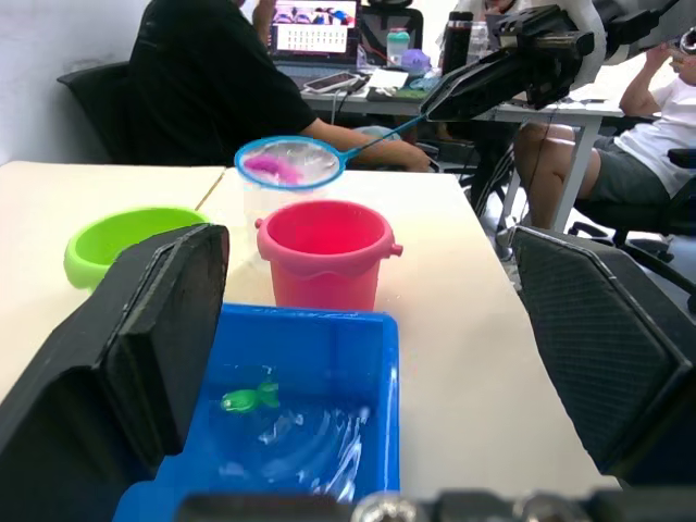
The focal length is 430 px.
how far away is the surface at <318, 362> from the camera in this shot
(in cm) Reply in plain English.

The distance from the camera to the surface at <318, 362> is 28.7 cm.

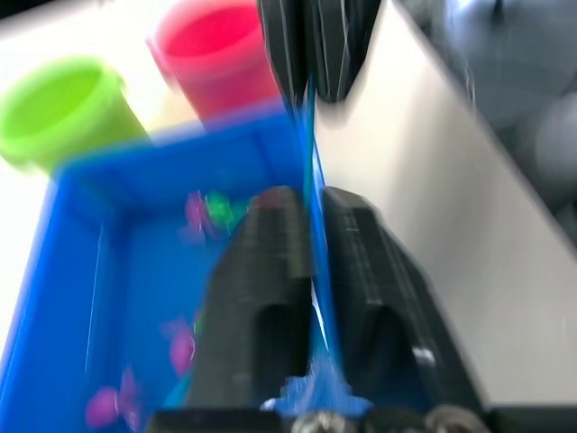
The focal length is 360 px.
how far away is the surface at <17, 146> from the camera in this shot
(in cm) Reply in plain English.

The distance from the camera to the surface at <17, 146> is 29.0 cm.

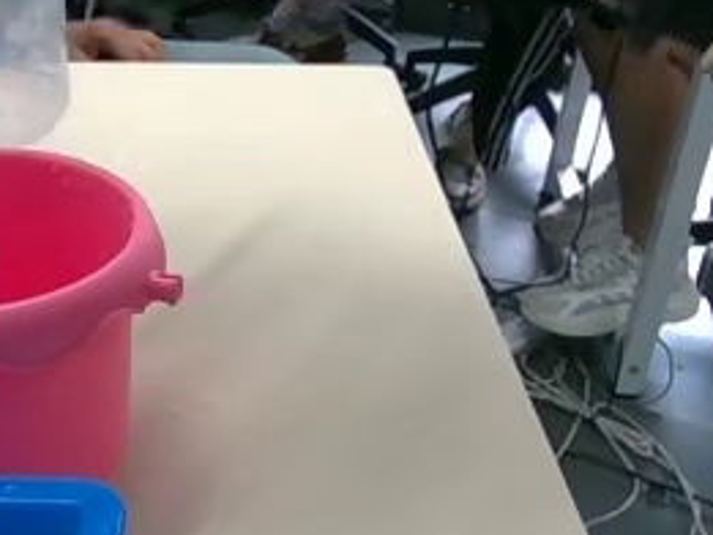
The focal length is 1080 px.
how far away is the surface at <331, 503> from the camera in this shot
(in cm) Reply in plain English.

The distance from the camera to the surface at <331, 503> is 36.3 cm.

